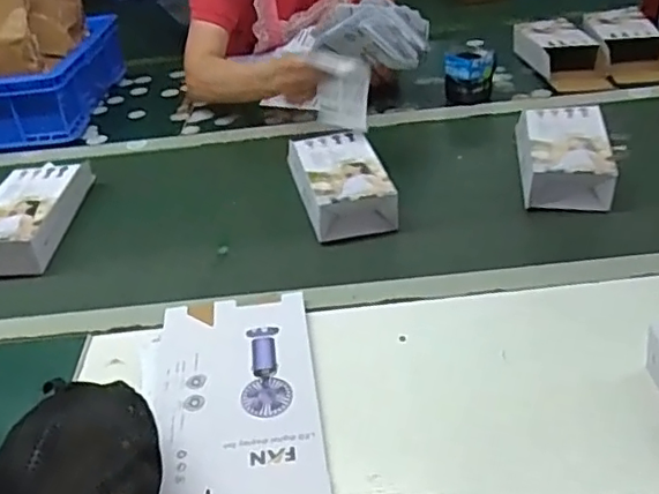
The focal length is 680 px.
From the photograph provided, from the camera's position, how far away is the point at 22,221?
2.702ft

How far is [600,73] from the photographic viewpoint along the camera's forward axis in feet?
3.555

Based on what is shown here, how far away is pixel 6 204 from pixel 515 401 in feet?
2.159

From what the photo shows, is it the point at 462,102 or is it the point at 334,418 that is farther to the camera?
the point at 462,102

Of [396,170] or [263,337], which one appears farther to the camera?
[396,170]

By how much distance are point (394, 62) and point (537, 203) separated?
0.340 m

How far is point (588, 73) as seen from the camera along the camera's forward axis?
109.2 centimetres

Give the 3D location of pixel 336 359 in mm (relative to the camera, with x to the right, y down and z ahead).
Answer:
(6, 106, 642)

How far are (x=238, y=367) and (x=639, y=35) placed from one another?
2.792 ft

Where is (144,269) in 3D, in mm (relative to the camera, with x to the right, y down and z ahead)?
(-290, 35, 1071)

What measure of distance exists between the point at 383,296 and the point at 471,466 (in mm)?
214

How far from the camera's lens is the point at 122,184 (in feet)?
3.391

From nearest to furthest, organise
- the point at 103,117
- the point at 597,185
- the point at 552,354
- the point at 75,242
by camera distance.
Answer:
the point at 552,354
the point at 597,185
the point at 75,242
the point at 103,117

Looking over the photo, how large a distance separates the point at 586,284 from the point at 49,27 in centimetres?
91.6

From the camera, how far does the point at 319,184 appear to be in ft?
2.675

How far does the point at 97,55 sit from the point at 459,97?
62.3 centimetres

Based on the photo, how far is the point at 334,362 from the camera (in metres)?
0.639

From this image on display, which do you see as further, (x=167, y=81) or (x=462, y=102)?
(x=167, y=81)

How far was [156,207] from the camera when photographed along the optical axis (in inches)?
41.71

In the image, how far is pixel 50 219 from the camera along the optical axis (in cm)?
83.9

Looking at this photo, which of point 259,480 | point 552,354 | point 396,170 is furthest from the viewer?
point 396,170

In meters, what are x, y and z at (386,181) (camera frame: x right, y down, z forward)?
(0.067, -0.077, 0.811)

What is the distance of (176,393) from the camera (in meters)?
0.617
